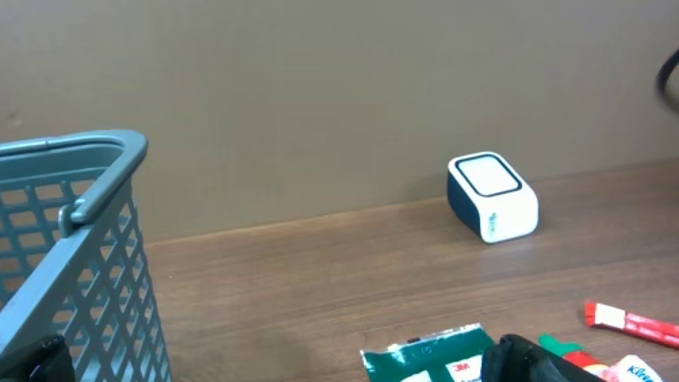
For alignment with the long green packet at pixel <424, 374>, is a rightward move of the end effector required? yes
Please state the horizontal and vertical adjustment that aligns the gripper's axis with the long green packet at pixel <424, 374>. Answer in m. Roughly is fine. Move 0.14 m right and 0.27 m down.
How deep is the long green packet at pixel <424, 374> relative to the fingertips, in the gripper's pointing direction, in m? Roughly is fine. 0.24 m in the pointing direction.
